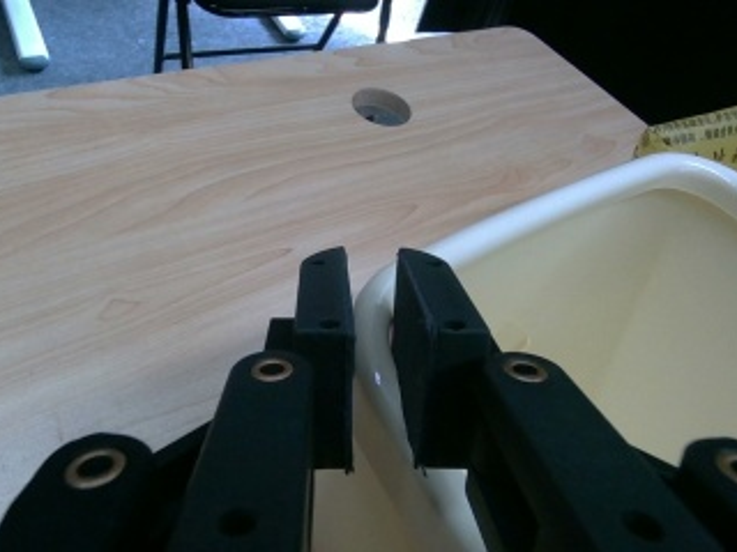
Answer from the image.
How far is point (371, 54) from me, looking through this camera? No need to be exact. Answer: approx. 45 centimeters
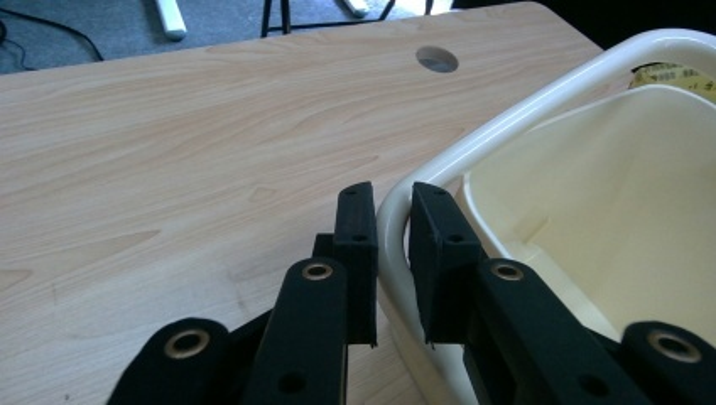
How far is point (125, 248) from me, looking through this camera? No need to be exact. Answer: approx. 24 centimeters
